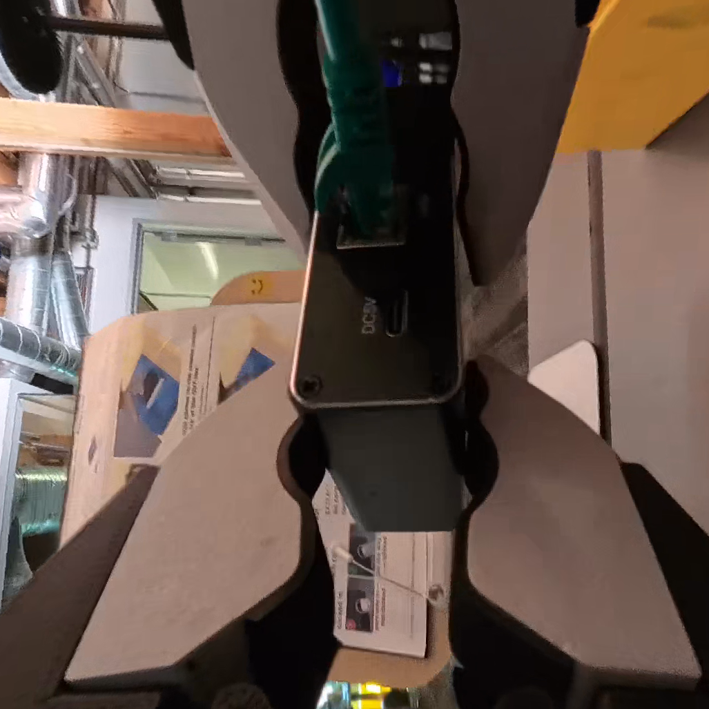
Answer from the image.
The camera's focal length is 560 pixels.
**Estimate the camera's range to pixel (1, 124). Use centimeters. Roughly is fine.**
305 cm from the camera.

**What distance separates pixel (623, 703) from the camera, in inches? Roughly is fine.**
2 in, roughly.

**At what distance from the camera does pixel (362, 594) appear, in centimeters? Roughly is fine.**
Around 42 cm.

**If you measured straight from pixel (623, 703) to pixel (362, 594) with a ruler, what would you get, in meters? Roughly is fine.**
Estimated: 0.40 m.

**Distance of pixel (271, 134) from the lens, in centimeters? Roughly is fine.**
About 13 cm from the camera.

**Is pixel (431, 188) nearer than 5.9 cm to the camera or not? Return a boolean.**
False

